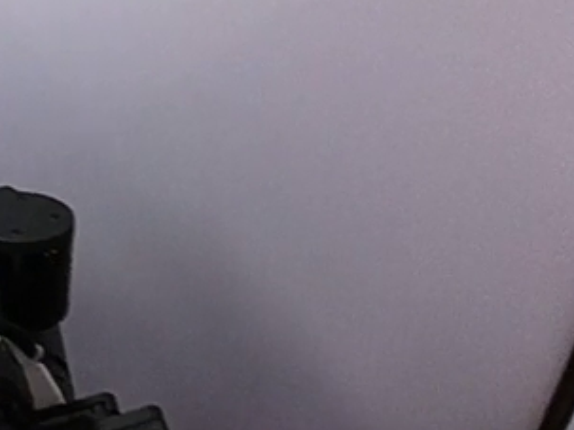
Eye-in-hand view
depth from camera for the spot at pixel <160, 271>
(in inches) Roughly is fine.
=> 26 in
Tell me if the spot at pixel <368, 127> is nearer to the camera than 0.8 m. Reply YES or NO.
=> YES
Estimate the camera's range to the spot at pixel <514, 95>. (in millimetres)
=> 672 mm
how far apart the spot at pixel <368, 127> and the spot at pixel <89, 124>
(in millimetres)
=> 274 mm
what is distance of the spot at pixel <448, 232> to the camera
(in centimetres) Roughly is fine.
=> 72 cm
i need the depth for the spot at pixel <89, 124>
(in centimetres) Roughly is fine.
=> 59 cm
